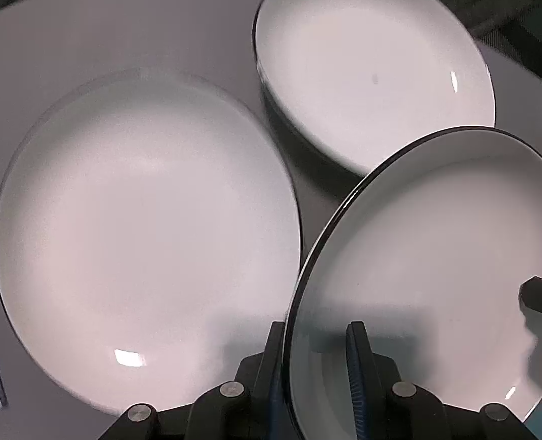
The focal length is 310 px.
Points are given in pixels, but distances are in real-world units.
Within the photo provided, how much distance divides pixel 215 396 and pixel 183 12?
0.711ft

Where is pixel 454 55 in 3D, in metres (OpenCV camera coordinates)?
(0.126, -0.126, 0.174)

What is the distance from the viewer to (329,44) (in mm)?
173

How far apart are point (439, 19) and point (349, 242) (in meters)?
0.191

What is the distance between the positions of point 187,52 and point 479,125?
0.636 feet

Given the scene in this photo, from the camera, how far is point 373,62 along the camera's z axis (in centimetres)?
17.9

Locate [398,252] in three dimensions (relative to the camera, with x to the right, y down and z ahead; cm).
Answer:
(5.2, 1.3, 11.9)

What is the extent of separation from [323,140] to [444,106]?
0.101m

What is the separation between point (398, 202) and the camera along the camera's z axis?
0.380 feet

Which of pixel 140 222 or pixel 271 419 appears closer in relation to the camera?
pixel 271 419

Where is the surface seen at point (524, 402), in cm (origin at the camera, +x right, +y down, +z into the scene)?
(13.8, 10.0, 10.6)

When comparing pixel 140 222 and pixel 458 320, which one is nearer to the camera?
pixel 458 320

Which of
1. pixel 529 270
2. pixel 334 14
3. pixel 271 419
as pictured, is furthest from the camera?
pixel 334 14

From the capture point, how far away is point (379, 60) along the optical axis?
0.180 meters

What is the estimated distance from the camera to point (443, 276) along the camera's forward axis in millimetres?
125

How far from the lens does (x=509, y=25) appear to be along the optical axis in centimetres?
29.1

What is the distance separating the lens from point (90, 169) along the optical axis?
5.83 inches

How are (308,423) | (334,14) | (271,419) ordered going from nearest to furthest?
(271,419), (308,423), (334,14)

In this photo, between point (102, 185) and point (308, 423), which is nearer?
point (308, 423)

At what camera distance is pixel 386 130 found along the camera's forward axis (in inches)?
6.97

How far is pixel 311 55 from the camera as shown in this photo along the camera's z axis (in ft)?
0.557

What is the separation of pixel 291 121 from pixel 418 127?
0.090 metres

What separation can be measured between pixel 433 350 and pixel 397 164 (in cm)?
9.4
